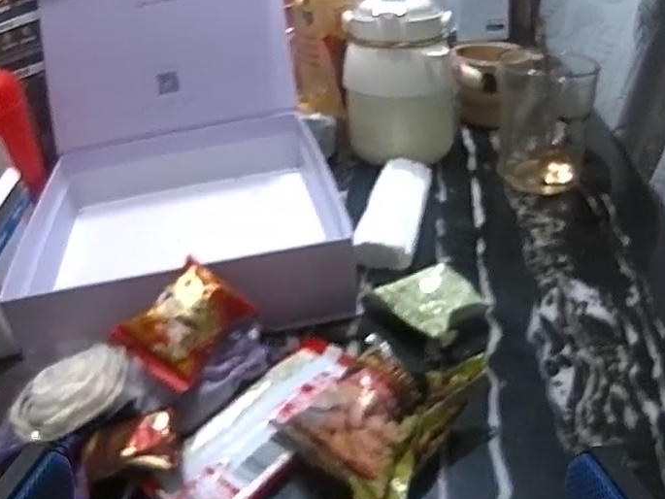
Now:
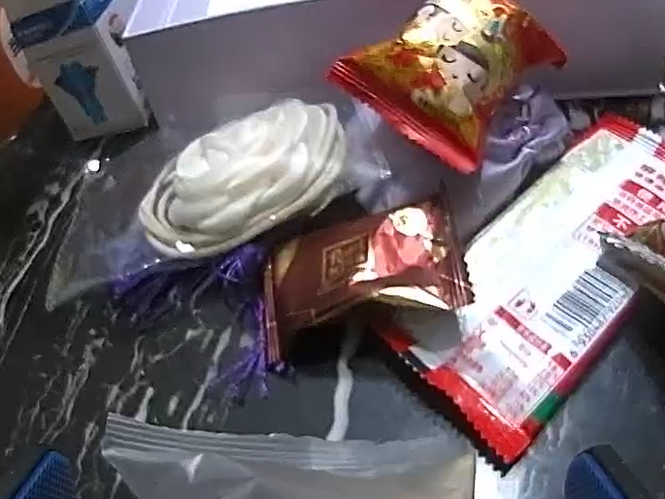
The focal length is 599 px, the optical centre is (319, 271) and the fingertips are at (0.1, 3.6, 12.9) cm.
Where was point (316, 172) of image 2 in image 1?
[109, 391]
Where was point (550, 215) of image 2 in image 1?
[248, 411]
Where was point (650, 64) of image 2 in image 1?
[340, 300]
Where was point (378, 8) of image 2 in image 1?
[148, 285]
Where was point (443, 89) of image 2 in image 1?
[169, 344]
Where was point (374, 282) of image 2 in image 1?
[130, 454]
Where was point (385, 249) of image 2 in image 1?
[138, 436]
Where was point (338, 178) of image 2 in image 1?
[121, 394]
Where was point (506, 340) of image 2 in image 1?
[209, 485]
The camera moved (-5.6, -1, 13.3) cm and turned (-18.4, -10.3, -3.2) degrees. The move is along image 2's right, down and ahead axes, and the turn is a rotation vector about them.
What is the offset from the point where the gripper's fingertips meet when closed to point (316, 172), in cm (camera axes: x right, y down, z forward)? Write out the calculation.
Match in image 1: (109, 391)
Lens distortion: too large to triangulate
Estimated depth ≈ 18.9 cm
Right of the camera = (x − centre x) × depth ÷ focal length = (316 − 319) × 18.9 ÷ 599 = -0.1 cm
Down from the camera = (y − centre y) × depth ÷ focal length = (172 − 271) × 18.9 ÷ 599 = -3.1 cm
Offset = (right, down, depth) − fingertips = (-0.1, -3.1, 18.9) − (0.1, 3.6, 12.9) = (-0.2, -6.7, 6.0) cm
Between the fingers? no
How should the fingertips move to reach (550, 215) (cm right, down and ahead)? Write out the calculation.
Match in image 1: (248, 411)
Lens distortion: too large to triangulate
Estimated depth ≈ 18.2 cm
Right of the camera ≈ 7.4 cm
Down from the camera ≈ -1.8 cm
Offset = (right, down, depth) − fingertips = (7.4, -1.8, 18.2) − (0.1, 3.6, 12.9) = (7.3, -5.4, 5.3) cm
Between the fingers? no
